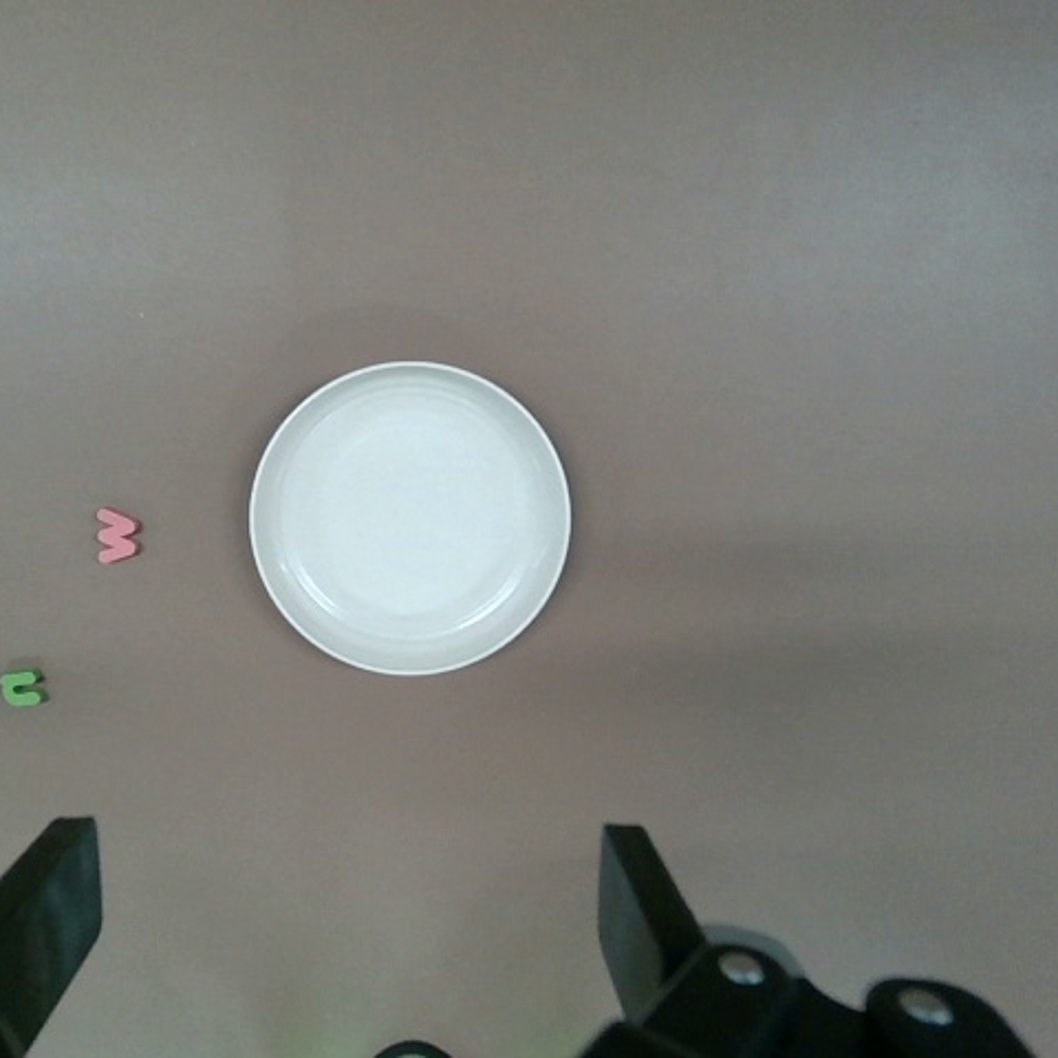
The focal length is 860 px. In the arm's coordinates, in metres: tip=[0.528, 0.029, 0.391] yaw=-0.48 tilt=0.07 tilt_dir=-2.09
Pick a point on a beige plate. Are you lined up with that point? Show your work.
Beige plate: pixel (411, 516)
Spot straight below the gripper: (391, 513)
Error right in the image ≈ 0.013 m
Error up in the image ≈ -0.002 m
Image right, in the arm's axes = (cos(yaw), sin(yaw)) = (cos(-0.48), sin(-0.48)) = (0.887, -0.462)
Image up, in the arm's axes = (-sin(yaw), cos(yaw)) = (0.462, 0.887)
Move = error right × image right + error up × image up = 0.013 × (0.887, -0.462) + (-0.002) × (0.462, 0.887) = (0.011, -0.008) m
Target = tip + move = (0.528, 0.029) + (0.011, -0.008) = (0.539, 0.021) m
Distance to move = √(0.011² + (-0.008)²) = 0.014 m
Lined up (within 0.02 m)? 0.014 < 0.02, so yes
